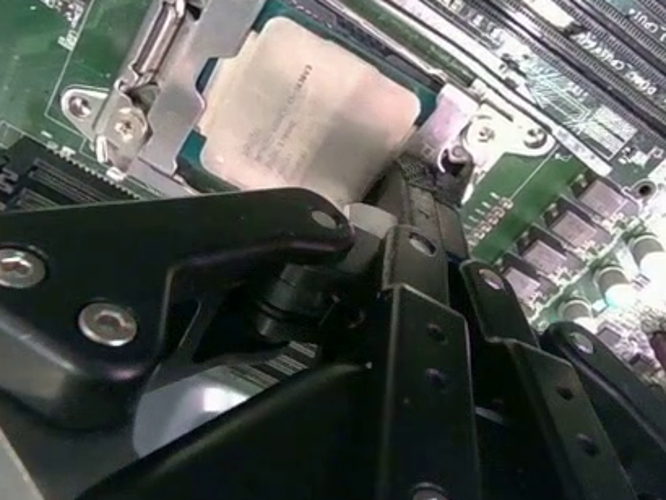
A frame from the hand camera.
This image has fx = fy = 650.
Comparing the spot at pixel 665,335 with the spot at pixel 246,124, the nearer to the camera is the spot at pixel 246,124.
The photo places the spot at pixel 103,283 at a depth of 3.0 in.
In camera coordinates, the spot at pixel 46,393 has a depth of 2.6 in.
